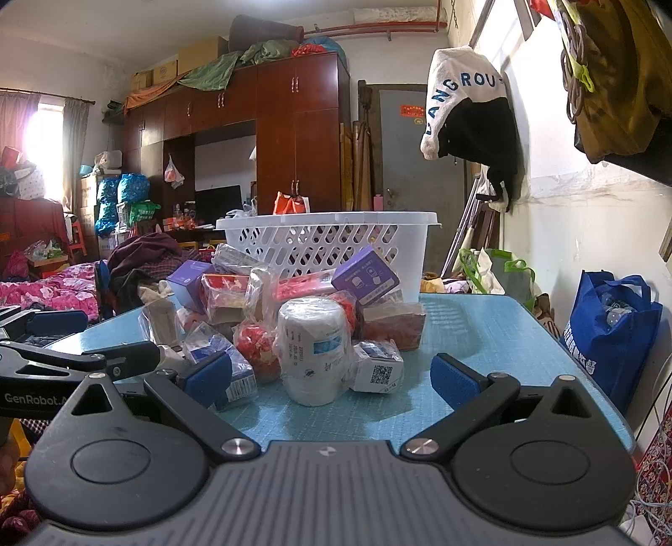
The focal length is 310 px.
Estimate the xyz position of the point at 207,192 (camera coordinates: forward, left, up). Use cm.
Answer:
(311.2, 135.0, 93.8)

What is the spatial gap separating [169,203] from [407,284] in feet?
11.031

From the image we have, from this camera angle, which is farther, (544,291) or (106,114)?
(106,114)

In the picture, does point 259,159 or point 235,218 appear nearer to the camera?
point 235,218

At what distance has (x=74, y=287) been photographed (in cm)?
123.0

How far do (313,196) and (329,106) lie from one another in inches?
32.14

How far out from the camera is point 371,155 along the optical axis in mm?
2801

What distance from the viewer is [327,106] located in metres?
2.388

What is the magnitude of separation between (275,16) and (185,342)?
3.703m

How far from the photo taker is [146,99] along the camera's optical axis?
107.22 inches

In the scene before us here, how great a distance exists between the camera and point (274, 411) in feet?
0.649

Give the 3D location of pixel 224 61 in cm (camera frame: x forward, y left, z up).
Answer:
(243.0, 107.3, 217.4)

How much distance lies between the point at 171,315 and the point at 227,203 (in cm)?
304.7

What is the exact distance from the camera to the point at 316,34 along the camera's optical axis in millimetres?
2567

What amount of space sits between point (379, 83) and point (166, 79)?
7.827ft

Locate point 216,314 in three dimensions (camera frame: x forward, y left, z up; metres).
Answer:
(0.263, 0.103, -0.031)

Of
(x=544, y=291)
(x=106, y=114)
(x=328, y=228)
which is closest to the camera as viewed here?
(x=328, y=228)

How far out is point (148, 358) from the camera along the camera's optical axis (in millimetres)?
152

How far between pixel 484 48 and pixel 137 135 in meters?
3.563

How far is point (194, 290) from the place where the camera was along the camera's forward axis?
0.290 metres

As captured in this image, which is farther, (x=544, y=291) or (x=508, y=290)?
(x=544, y=291)

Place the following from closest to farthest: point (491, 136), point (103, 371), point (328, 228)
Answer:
point (103, 371), point (328, 228), point (491, 136)

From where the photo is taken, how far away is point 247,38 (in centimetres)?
235.6
